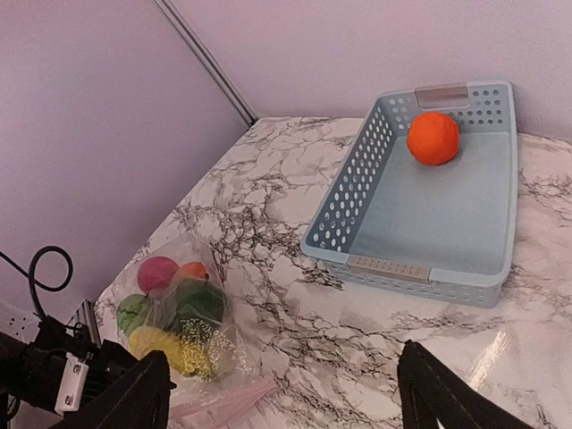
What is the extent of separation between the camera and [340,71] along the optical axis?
540 mm

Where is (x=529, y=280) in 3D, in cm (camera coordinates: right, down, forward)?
(25.2, 6.8, 23.3)

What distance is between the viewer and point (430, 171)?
395 mm

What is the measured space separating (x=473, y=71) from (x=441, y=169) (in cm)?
15.5

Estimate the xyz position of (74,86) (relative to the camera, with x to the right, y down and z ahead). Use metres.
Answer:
(-0.507, -0.312, 0.605)

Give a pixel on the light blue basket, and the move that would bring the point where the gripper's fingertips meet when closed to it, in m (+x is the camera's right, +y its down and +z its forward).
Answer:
[420, 268], offset (0.115, -0.006, 0.138)

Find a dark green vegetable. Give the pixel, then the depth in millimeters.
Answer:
(201, 304), 416 millimeters

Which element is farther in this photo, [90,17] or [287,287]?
[90,17]

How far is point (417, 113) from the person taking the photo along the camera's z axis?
421 millimetres

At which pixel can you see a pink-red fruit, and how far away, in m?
(156, 271), 0.487 m

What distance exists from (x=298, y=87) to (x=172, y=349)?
58.6 cm

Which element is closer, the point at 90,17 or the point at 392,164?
the point at 392,164

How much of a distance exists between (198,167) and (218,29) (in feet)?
1.30

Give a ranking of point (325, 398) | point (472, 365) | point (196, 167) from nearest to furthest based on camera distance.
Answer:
point (472, 365) < point (325, 398) < point (196, 167)

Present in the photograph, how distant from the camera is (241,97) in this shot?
871 millimetres

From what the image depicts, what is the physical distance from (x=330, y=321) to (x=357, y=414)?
0.12 m

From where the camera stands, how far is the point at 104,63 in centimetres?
63.8

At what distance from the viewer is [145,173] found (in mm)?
776

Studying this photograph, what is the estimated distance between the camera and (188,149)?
0.84m

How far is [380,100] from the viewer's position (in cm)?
43.9
